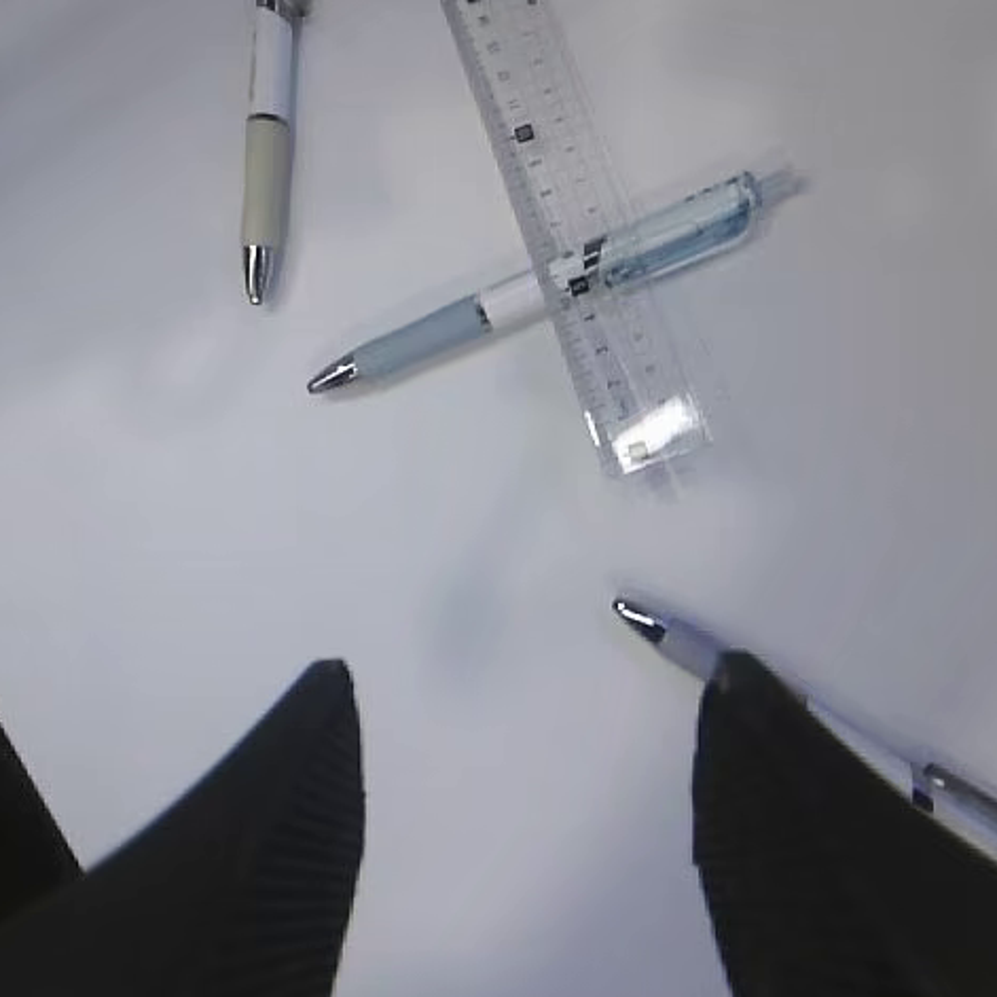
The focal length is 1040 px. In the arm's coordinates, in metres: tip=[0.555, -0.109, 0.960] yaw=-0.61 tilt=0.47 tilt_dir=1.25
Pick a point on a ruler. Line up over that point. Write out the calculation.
Ruler: at (581, 236)
Where the gripper would land: (600, 573)
Gap right in the image ~ -0.005 m
Gap up in the image ~ 0.096 m
Image right, in the arm's axes = (cos(yaw), sin(yaw)) = (cos(-0.61), sin(-0.61)) = (0.820, -0.573)
Image up, in the arm's axes = (-sin(yaw), cos(yaw)) = (0.573, 0.820)
Move = gap right * image right + gap up * image up = -0.005 * (0.820, -0.573) + 0.096 * (0.573, 0.820) = (0.051, 0.082) m
New position = tip + move = (0.555, -0.109) + (0.051, 0.082) = (0.606, -0.027) m
Length of the move = sqrt(0.051**2 + 0.082**2) = 0.097 m
Lined up to begin with (within 0.02 m)? 0.097 >= 0.02, so no
